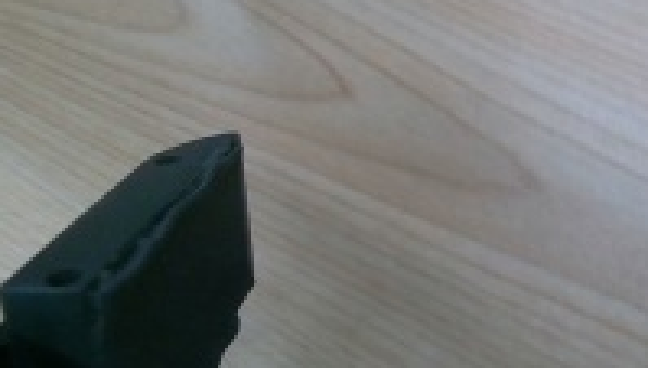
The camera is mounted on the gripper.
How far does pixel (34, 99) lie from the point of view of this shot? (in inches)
6.1 inches.
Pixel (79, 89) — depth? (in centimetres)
15.3 centimetres.
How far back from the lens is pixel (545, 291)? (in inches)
4.4 inches.
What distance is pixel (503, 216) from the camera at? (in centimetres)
11.9 centimetres.
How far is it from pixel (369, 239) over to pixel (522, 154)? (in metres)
0.031 metres.
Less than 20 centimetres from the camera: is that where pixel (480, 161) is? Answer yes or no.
Yes.
